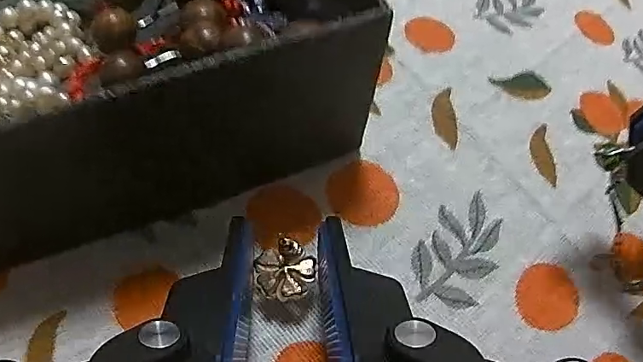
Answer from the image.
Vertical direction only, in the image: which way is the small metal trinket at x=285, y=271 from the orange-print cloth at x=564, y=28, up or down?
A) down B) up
A
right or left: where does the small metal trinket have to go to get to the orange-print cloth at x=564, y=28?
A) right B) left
A
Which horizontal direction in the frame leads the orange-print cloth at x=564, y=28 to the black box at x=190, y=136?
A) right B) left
B
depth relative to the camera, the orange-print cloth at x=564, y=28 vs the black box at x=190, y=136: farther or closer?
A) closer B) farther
B
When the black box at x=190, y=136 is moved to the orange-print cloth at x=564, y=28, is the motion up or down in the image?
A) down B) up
B
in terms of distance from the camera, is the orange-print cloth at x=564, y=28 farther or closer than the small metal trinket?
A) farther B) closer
A
